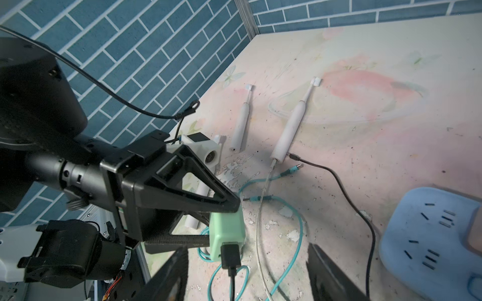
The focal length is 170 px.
Would a leftward swipe starting at the longer toothbrush @ (289, 127), as seen by the camera, head toward the blue power strip @ (427, 234)?
=> no
Suppose someone stood far beyond both objects, looking straight back toward the camera. Which would be nearer to them, the green adapter @ (228, 232) or the shorter toothbrush @ (241, 122)?
=> the shorter toothbrush
After rotating the picture a whole turn, is the longer toothbrush @ (289, 127) on the left or right of the blue power strip @ (427, 234)?
=> left
Sorting items by how far they are from the camera, farthest first, does the longer toothbrush @ (289, 127) come after the green adapter @ (228, 232)?
=> no
Scanning this photo from bottom to top, which do you reach first, the shorter toothbrush @ (241, 122) or the blue power strip @ (427, 234)?
=> the blue power strip
After rotating the image 180 degrees, would the shorter toothbrush @ (241, 122) be shown lower than the blue power strip @ (427, 234)?
=> yes
